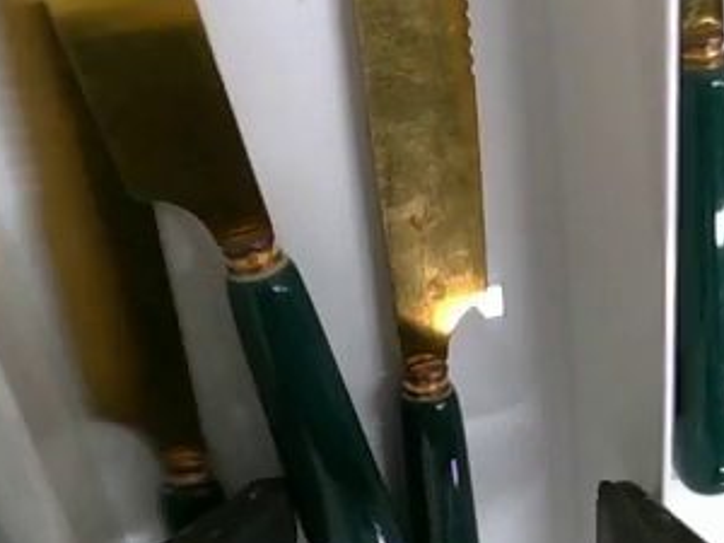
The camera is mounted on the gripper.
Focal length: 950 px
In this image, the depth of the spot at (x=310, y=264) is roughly 138 millimeters.
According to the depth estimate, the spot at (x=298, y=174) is 133 millimeters from the camera.
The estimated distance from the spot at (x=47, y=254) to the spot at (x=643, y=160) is 84 millimeters.
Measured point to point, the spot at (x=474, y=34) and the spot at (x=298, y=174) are 30 millimeters apart.
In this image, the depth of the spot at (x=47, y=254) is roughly 128 millimeters.
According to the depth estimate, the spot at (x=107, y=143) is 123 millimeters from the camera.
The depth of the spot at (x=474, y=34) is 131 millimeters.
